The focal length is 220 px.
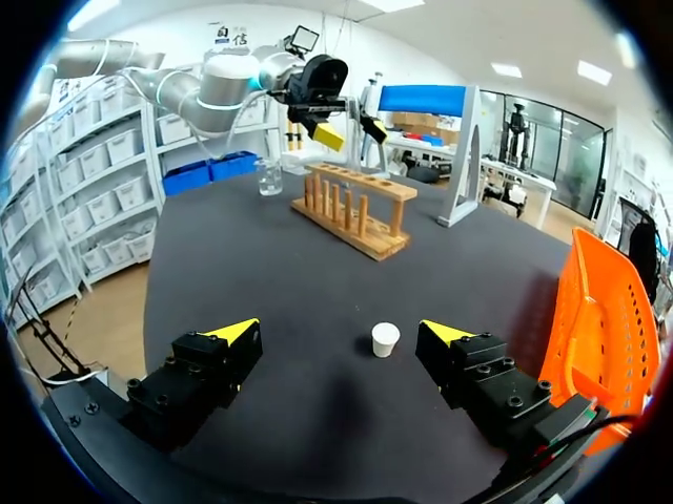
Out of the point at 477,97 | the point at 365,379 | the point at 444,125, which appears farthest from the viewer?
the point at 444,125

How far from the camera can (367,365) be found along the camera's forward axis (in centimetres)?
16.2

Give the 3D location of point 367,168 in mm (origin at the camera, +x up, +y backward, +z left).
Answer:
(272, -749, -93)

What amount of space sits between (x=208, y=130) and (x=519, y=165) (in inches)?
133.82

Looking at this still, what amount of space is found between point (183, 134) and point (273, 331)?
1.831 metres

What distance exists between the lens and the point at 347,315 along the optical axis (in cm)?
20.9

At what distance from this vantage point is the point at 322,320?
0.204 meters

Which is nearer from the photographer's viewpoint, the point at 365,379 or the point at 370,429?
the point at 370,429

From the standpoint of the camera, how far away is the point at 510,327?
0.174m

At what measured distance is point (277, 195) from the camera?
0.512 meters

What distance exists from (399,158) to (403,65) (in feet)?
5.816

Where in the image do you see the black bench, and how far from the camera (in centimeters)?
[272,273], 26.5 centimeters

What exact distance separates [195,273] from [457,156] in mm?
456

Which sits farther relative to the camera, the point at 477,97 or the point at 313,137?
the point at 477,97

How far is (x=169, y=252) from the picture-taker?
303 mm

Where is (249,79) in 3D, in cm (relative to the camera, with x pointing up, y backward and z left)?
(30.9, -30.1, 17.0)

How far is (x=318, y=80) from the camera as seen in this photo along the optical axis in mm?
263

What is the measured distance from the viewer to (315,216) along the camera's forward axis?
1.235ft
